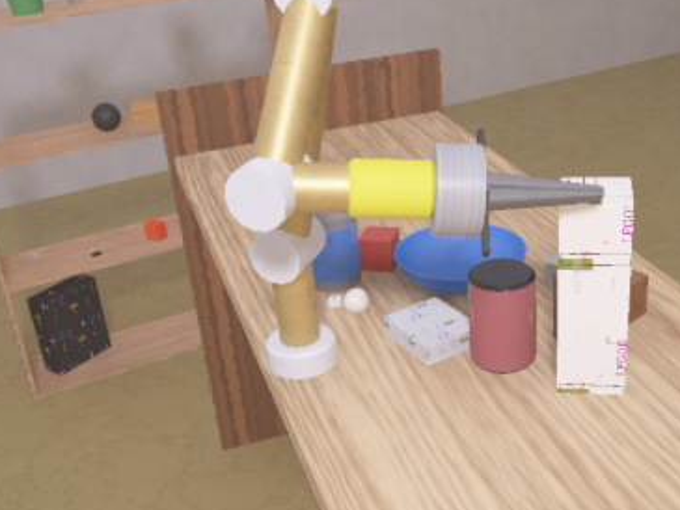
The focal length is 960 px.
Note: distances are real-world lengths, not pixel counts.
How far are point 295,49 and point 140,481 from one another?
1.39m

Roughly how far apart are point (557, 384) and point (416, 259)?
0.34 metres

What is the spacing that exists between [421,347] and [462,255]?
0.26 metres

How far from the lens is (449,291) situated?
3.860 ft

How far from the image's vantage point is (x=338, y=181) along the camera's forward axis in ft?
2.79

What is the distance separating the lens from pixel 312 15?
86.7 centimetres

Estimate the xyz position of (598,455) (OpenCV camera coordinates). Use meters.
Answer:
(0.249, 0.192, 0.900)

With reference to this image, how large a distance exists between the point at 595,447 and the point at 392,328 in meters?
0.30

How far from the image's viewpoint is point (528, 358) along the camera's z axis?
40.90 inches

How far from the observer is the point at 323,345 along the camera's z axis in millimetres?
1068

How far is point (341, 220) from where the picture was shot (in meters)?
1.22

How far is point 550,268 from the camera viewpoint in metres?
1.20

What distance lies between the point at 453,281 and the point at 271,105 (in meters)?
0.40

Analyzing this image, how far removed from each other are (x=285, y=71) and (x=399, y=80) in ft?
3.39

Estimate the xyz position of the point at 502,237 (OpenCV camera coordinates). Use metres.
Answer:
(0.219, -0.024, 1.280)

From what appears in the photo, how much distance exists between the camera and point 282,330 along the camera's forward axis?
106.8 cm

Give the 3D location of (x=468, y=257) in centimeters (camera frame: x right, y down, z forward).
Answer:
(17.6, 0.4, 129.3)

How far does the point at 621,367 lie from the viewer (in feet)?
3.18
